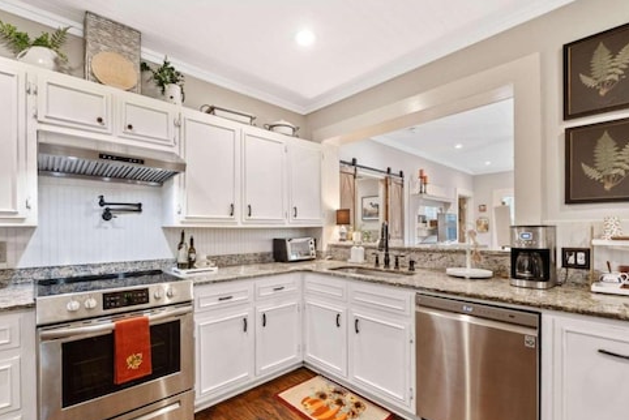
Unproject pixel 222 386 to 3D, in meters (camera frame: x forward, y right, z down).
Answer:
(2.20, -0.70, 1.34)

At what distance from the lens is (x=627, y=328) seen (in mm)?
1351

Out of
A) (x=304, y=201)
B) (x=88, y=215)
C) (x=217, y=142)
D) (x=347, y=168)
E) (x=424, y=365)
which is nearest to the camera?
(x=424, y=365)

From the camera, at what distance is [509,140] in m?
5.54

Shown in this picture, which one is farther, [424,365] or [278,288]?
[278,288]

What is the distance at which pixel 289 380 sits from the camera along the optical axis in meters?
2.60

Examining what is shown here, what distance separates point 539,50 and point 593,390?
2.09 meters

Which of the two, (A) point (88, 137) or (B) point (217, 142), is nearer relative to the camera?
(A) point (88, 137)

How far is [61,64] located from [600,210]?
3.64m

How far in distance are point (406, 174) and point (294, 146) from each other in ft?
10.3

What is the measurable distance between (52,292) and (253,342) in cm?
140

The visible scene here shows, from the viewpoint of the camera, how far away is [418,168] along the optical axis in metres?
6.25

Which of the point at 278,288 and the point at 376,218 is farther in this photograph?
the point at 376,218

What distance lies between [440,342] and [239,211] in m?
1.94

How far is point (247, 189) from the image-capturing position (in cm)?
294

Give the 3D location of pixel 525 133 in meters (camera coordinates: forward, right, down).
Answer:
(2.27, 1.44, -0.51)

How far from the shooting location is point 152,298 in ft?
6.05

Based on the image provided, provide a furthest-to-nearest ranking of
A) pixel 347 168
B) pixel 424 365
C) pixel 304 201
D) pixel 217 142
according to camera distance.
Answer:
pixel 347 168, pixel 304 201, pixel 217 142, pixel 424 365

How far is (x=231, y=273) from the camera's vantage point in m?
2.53

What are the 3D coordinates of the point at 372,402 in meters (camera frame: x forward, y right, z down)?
(2.26, 0.43, 1.47)

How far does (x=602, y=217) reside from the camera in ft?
6.45

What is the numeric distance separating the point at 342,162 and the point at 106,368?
3655 millimetres

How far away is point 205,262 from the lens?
274 centimetres
